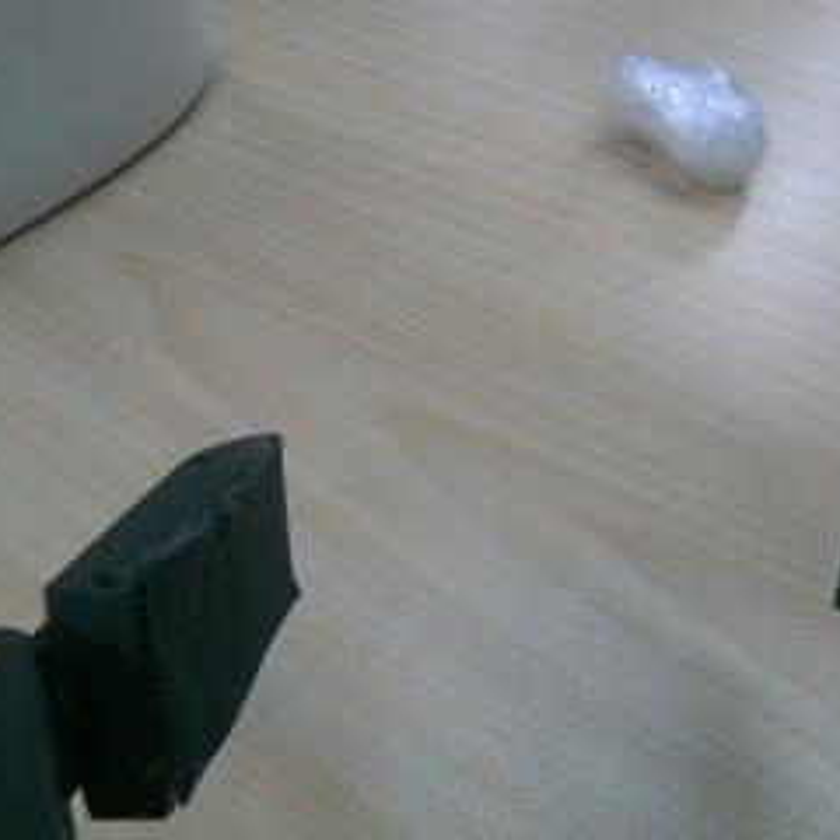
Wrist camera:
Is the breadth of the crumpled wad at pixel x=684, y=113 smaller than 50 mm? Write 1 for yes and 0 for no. 1
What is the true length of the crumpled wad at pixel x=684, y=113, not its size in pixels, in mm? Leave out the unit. 50
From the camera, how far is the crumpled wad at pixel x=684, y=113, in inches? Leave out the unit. 7.7
